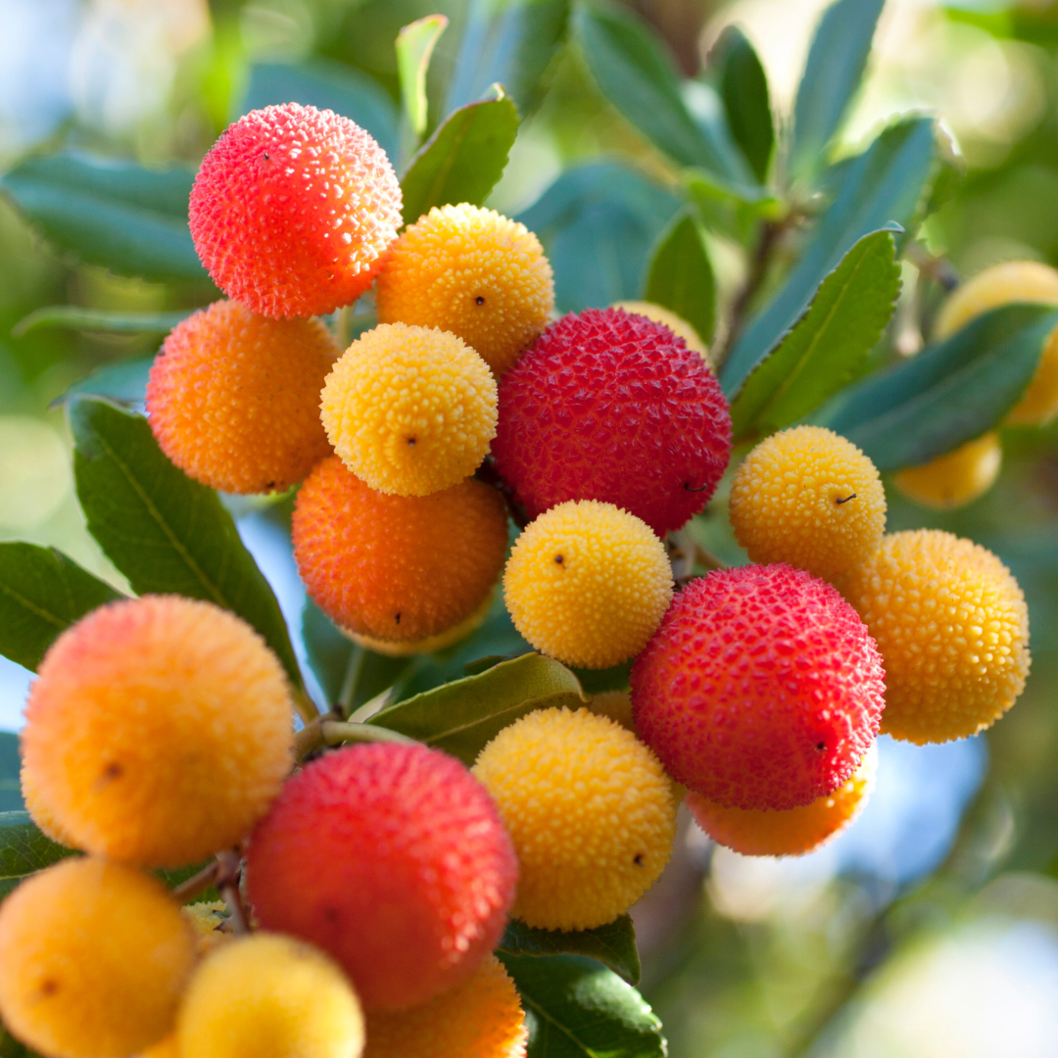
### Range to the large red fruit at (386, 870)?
Along the camera's viewing axis, the large red fruit at (386, 870) is 0.124 m out.

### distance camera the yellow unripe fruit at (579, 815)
Relative to the camera, the yellow unripe fruit at (579, 815) sits at a depth of 0.135 m.

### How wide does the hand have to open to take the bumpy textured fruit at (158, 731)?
Side to side, the width of the bumpy textured fruit at (158, 731) is about 0.022 m.

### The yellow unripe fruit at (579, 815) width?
The breadth of the yellow unripe fruit at (579, 815) is about 0.019 m.

